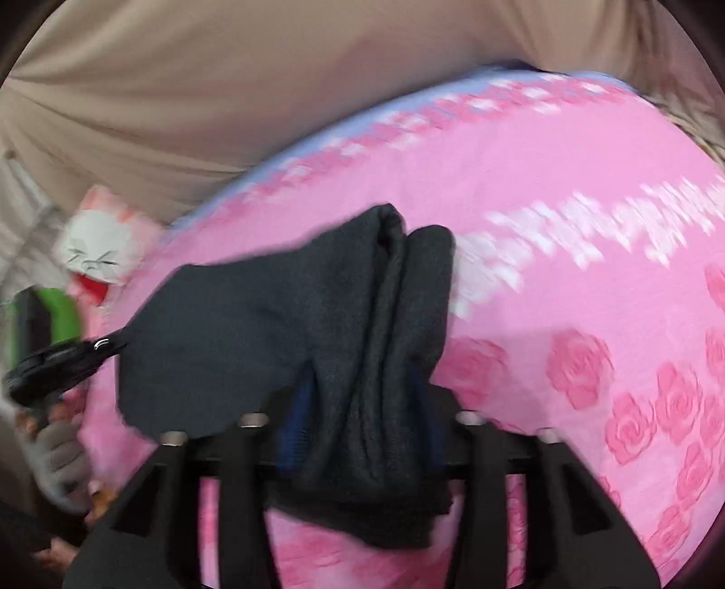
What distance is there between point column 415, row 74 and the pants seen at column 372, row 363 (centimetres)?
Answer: 46.9 cm.
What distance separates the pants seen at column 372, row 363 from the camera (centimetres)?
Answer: 11.6 cm.
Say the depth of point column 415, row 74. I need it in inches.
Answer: 13.8 in.
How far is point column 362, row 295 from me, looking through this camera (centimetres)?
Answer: 13.2 cm.
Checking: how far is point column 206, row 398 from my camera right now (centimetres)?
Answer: 16.6 cm.
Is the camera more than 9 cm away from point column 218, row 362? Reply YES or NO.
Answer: YES.
